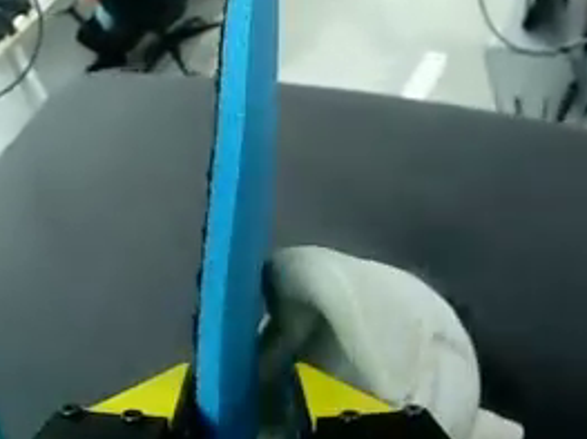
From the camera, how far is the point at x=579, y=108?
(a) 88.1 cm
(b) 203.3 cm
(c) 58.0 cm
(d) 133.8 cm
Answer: (a)
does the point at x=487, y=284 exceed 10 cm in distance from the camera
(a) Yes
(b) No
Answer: (a)
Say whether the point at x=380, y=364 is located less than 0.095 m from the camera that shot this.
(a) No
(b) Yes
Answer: (a)
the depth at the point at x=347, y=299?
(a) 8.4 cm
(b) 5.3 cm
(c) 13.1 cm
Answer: (c)
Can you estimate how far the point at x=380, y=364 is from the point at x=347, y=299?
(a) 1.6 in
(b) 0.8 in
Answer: (b)
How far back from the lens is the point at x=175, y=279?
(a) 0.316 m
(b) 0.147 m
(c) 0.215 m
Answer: (a)
